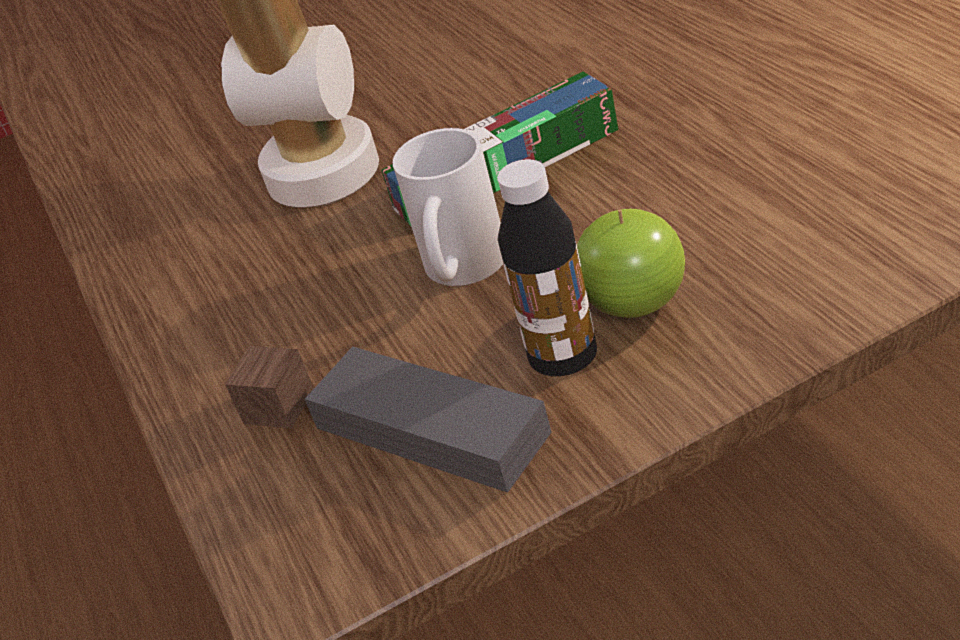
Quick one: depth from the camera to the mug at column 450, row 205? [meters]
Measured from the camera, the mug at column 450, row 205 is 0.911 m away.
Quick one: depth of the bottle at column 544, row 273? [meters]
Measured from the camera, the bottle at column 544, row 273 is 0.801 m away.
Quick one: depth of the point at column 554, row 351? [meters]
Measured from the camera, the point at column 554, row 351 is 0.843 m away.
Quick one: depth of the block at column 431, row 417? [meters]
Measured from the camera, the block at column 431, row 417 is 0.812 m away.
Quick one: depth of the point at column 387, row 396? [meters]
Measured from the camera, the point at column 387, row 396 is 0.836 m away.
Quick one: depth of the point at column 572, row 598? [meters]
Measured from the camera, the point at column 572, row 598 is 1.686 m away.
